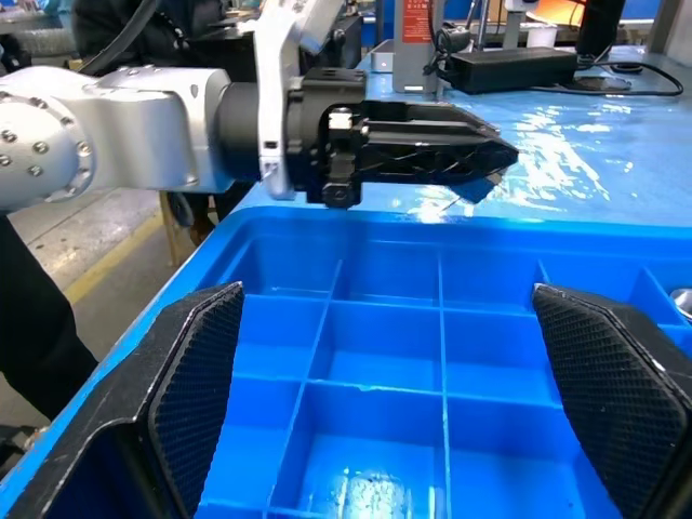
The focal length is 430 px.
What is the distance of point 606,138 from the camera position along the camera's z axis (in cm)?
49.7

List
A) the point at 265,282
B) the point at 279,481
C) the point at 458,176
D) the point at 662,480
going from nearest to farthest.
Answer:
the point at 662,480, the point at 279,481, the point at 458,176, the point at 265,282

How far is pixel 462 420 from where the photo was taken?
0.167 m

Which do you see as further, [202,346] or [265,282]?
[265,282]

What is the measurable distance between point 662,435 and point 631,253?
186 mm

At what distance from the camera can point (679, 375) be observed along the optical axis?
0.062m

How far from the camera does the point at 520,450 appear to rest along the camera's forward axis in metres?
0.170

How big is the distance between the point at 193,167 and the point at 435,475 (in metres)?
0.171

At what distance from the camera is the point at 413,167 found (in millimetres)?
187

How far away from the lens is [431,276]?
0.237 meters

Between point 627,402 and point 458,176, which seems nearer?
point 627,402

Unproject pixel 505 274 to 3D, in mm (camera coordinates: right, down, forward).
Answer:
(91, 8, 228)

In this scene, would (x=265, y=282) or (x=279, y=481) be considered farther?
(x=265, y=282)

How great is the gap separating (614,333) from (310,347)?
0.166 metres

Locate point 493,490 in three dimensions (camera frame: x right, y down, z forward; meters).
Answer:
(0.061, 0.090, 0.163)

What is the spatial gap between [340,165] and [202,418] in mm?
133

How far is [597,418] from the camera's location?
0.076 metres

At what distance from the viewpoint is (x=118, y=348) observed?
0.166 m

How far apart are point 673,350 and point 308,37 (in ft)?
0.610

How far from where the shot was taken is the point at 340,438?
0.185 metres

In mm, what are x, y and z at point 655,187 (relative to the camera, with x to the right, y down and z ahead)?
(295, -67, 385)

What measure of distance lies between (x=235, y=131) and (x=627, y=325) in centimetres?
17.2

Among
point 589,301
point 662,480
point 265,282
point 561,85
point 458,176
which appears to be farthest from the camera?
point 561,85
